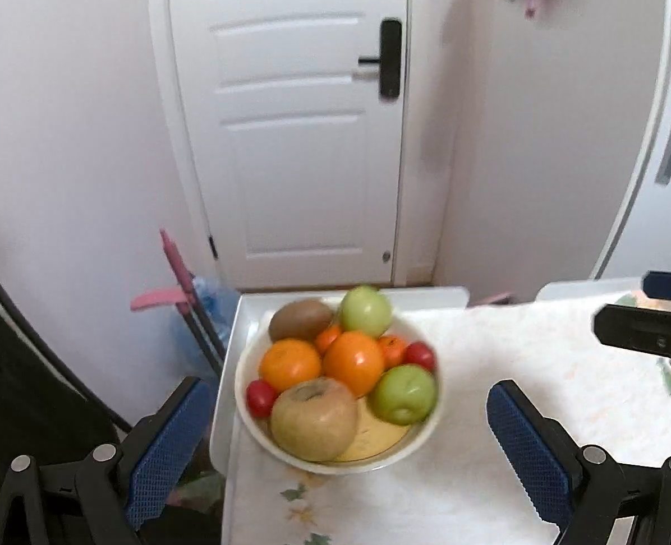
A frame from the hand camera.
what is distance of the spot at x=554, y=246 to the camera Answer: 598 millimeters or so.
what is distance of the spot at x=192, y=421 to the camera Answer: 96 millimeters or so.
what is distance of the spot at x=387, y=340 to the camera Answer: 336 millimeters or so.
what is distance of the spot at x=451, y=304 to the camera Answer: 399 millimeters or so.
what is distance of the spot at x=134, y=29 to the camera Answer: 691 millimeters or so.
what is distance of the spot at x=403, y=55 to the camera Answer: 921 millimeters or so.
